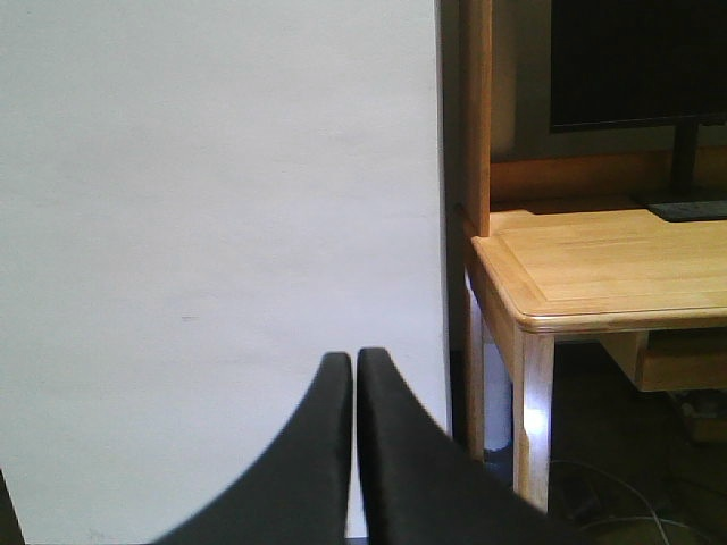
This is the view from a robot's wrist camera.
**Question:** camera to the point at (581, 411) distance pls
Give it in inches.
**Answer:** About 64.0 in

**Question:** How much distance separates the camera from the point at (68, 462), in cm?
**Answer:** About 109.1 cm

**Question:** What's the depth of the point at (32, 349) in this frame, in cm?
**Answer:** About 101.3 cm

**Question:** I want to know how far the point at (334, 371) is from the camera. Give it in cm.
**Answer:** About 10.8 cm

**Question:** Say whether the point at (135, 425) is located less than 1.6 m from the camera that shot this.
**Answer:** Yes

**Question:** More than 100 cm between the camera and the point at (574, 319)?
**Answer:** No

